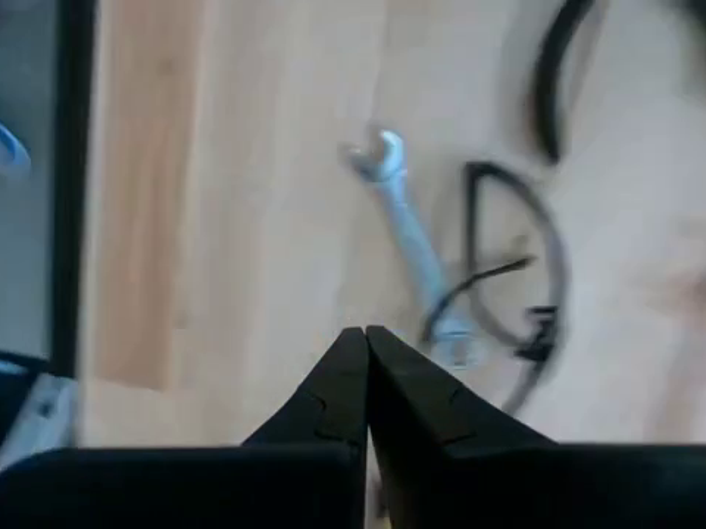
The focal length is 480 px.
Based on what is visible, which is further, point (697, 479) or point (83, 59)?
point (83, 59)

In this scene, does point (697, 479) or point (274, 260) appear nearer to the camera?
point (697, 479)

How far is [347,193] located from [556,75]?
11.1 centimetres

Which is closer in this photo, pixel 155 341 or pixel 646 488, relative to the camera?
pixel 646 488

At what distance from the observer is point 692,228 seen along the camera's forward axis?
0.24m

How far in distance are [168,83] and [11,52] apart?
3.360 ft

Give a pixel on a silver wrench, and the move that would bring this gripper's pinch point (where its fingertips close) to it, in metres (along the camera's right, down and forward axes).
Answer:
(409, 241), offset (0.025, -0.030, 0.136)

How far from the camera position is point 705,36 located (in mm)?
224

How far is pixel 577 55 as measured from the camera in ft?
0.74

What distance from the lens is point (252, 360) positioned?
26.1 cm

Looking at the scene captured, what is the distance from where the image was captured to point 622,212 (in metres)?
0.24

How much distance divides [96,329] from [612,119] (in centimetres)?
28.9

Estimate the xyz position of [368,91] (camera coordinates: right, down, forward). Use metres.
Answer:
(0.007, -0.084, 0.230)

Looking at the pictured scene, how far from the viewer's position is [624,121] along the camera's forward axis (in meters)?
0.23

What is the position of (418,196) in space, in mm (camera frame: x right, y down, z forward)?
(32, -34, 241)

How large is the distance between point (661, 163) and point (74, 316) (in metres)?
0.32

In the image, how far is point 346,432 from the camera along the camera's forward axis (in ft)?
0.20

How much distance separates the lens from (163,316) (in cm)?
25.6
